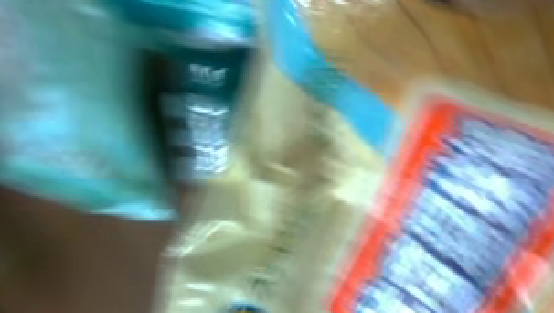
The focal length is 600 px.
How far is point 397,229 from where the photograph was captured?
0.439 ft

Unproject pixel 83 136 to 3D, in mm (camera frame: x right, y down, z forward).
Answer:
(-66, -6, 223)

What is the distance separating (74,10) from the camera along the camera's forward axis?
0.657ft

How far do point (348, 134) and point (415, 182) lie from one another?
2.0 cm

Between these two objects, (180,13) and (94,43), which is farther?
(94,43)

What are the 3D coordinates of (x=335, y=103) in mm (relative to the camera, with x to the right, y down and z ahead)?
(14, -12, 139)

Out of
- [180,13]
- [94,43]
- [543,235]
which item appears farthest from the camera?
[94,43]

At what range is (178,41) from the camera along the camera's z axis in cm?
18.2

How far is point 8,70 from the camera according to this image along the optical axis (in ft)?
0.732

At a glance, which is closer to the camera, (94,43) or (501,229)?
(501,229)

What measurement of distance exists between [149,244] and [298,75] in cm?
15.5

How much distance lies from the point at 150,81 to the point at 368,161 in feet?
0.340

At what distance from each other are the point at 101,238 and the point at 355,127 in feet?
0.635

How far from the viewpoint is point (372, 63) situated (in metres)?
0.131

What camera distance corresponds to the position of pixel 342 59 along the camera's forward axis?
135 mm

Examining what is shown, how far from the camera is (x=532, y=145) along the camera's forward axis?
0.369 feet

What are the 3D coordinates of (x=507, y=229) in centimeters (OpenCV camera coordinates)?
(4.9, 1.5, 11.9)

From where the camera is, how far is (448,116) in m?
0.121

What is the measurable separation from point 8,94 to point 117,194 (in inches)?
1.97

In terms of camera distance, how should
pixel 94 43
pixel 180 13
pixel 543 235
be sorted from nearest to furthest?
pixel 543 235
pixel 180 13
pixel 94 43

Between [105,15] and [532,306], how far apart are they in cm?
15.0

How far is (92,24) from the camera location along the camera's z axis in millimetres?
201
